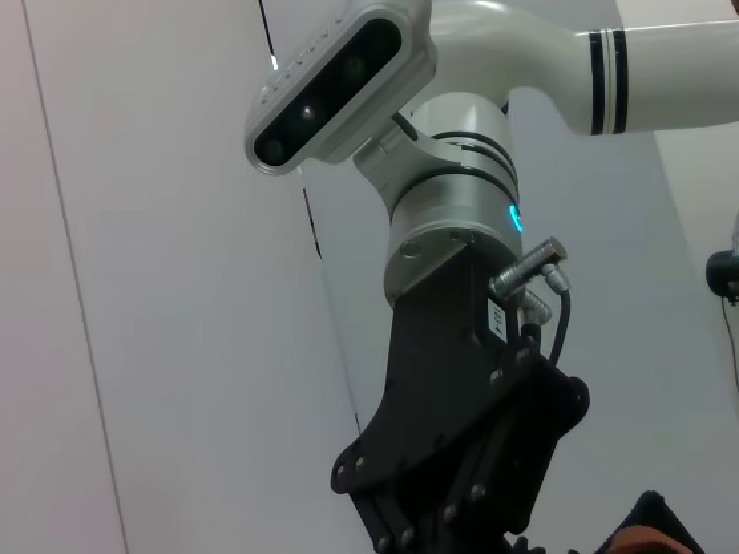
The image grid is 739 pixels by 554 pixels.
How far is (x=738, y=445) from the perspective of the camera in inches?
32.54

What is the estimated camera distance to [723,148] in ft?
8.295

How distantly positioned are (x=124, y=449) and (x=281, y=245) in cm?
36.1

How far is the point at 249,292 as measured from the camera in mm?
840

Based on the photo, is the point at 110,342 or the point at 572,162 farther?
the point at 572,162

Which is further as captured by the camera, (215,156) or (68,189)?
(215,156)

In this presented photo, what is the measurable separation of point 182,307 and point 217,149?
0.210m

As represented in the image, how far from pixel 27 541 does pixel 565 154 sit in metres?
0.644

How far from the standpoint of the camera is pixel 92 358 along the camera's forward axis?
619 millimetres

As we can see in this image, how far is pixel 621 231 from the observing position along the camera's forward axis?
34.11 inches

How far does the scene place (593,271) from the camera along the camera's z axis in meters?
0.877

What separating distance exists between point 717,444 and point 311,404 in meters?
0.415

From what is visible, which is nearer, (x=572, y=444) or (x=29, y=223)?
(x=29, y=223)

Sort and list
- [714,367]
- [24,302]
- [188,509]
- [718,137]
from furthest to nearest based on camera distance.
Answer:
[718,137], [714,367], [188,509], [24,302]

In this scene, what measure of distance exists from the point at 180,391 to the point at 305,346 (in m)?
0.234

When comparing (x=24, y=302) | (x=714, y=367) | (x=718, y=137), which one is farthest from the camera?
(x=718, y=137)

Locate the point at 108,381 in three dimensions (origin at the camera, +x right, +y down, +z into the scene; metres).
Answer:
(-0.203, 0.082, 0.627)

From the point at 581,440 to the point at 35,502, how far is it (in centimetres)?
56.5

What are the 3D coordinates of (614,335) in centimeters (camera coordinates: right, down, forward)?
(25.7, 6.1, 86.8)

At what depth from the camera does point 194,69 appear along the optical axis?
867 millimetres

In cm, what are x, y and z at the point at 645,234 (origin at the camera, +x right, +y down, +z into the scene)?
(28.6, -4.4, 85.7)

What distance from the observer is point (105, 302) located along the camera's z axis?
64.8cm

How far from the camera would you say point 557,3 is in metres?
0.895
